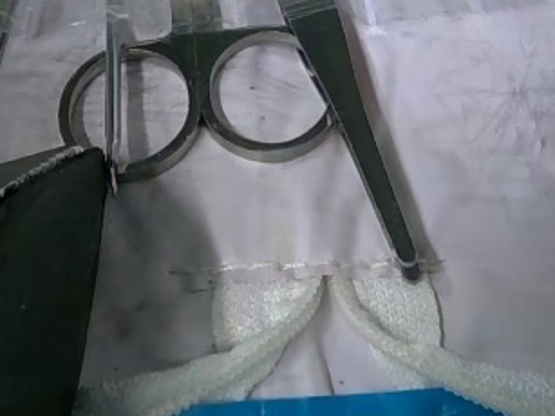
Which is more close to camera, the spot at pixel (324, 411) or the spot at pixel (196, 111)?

the spot at pixel (324, 411)

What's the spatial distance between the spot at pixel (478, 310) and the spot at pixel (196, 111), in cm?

4.9 centimeters

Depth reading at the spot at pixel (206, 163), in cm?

10.3 centimeters

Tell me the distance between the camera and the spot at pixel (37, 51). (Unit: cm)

11.5 centimeters

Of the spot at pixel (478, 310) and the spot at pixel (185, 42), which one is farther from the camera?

the spot at pixel (185, 42)

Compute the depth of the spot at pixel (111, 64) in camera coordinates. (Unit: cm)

11.3 centimeters

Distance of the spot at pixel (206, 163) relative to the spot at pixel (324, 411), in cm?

3.8 centimeters

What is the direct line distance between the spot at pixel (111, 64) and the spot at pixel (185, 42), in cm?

1.3 centimeters

